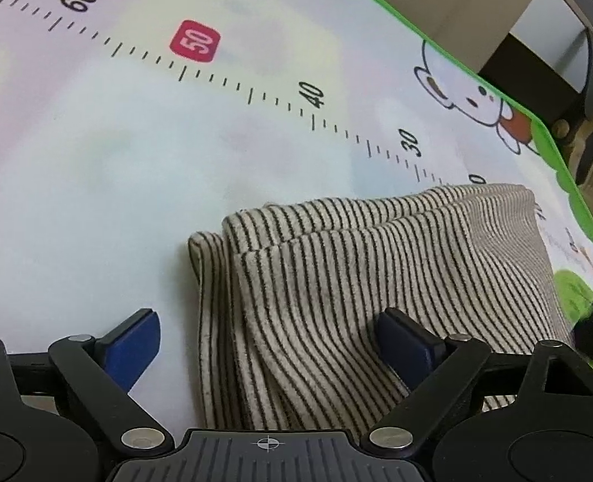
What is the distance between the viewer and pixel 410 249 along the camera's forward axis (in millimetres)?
160

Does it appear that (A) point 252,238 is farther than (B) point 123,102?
No

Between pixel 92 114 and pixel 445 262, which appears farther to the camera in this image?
pixel 92 114

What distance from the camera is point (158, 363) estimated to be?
0.154 meters

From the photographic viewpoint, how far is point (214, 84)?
26.9 centimetres

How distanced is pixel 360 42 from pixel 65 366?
444 millimetres

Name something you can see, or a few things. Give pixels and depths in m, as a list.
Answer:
- play mat (40, 158): 0.171 m

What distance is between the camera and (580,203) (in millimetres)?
565

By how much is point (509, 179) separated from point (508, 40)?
0.501m

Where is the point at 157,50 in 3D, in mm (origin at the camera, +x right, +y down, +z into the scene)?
(-95, -133, 262)

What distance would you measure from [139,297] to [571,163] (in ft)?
3.432

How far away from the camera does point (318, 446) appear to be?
63 millimetres

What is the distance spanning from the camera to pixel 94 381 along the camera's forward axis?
0.076m

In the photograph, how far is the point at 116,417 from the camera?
6.6 centimetres

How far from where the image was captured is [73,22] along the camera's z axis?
0.762ft

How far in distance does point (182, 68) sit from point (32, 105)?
0.366 ft

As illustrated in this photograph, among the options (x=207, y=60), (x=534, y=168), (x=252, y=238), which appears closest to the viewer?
(x=252, y=238)

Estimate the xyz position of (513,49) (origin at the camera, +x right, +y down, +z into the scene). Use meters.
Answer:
(0.481, -0.404, 0.763)
